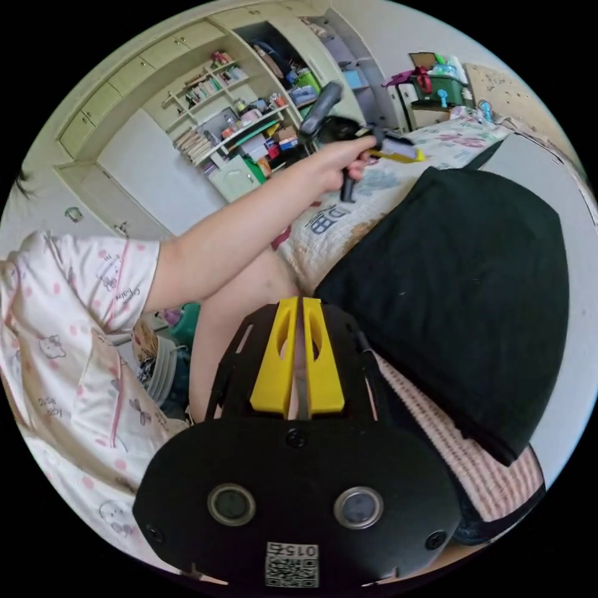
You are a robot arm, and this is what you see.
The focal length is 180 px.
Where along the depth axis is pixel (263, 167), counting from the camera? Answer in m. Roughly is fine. 2.48 m or so.
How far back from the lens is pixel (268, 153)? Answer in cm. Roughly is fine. Roughly 237 cm.
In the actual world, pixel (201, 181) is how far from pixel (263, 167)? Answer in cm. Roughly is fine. Estimated: 126 cm.
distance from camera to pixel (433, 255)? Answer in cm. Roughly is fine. Close to 19 cm.
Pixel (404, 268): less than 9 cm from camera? no
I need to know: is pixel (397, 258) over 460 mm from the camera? no
